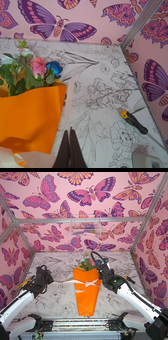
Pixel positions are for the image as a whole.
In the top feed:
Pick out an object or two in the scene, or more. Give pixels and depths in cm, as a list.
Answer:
- black screwdriver [133,122]: 36.0 cm

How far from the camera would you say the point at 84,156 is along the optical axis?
0.960 feet

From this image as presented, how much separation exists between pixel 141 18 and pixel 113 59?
0.22 m

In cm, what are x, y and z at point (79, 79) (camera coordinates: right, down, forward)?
(-2.3, -1.8, 41.3)

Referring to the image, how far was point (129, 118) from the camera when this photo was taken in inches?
14.19

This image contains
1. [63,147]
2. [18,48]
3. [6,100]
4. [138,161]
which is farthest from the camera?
[18,48]

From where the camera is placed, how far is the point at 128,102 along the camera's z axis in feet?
1.40

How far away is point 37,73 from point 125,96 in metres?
0.37

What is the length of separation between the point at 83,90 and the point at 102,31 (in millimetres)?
341

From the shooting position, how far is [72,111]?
342 mm

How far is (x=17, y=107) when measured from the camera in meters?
0.25

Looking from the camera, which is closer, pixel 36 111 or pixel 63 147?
pixel 63 147

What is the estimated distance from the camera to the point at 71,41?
0.54 m

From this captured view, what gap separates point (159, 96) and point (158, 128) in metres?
0.12

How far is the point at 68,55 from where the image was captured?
0.46 meters

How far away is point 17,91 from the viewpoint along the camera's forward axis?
290mm

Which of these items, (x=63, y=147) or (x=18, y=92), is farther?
(x=18, y=92)

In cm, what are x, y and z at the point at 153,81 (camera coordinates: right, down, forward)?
(30.3, -1.3, 47.7)
